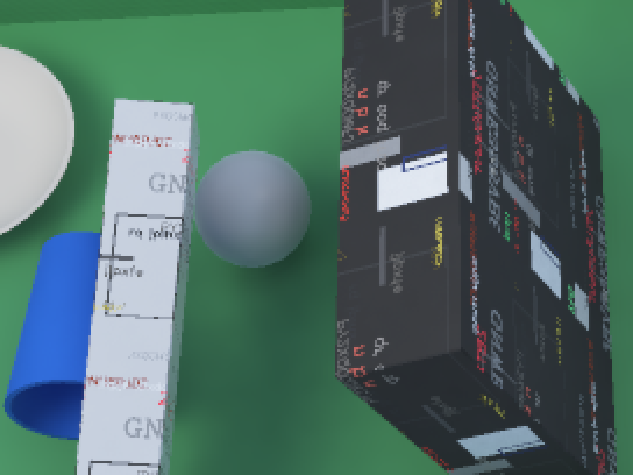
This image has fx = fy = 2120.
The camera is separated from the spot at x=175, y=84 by 116.0 centimetres.
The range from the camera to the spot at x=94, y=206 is 112.6 centimetres.
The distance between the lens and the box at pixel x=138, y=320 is 96.3 centimetres.
